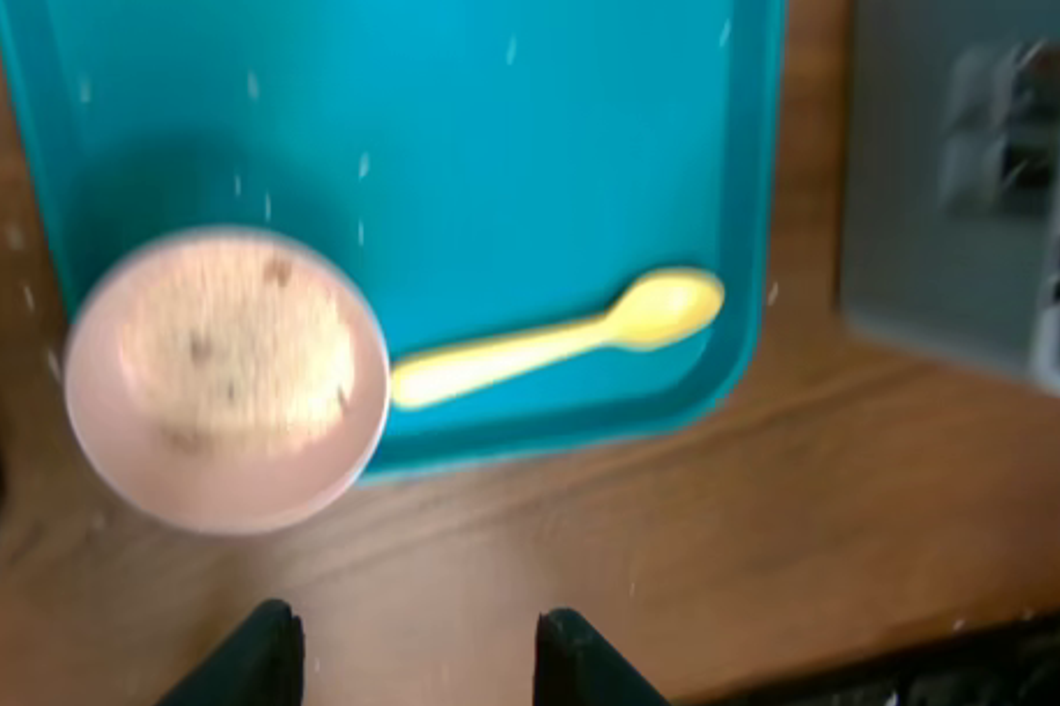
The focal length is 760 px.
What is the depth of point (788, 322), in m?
0.38
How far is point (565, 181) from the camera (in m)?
0.33
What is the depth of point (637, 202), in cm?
33.8
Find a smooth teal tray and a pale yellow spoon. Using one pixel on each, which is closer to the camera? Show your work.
Smooth teal tray: pixel (482, 116), depth ≈ 31.2 cm
Pale yellow spoon: pixel (667, 309), depth ≈ 34.6 cm
Comparison: 31.2 < 34.6
Closer to the camera: smooth teal tray
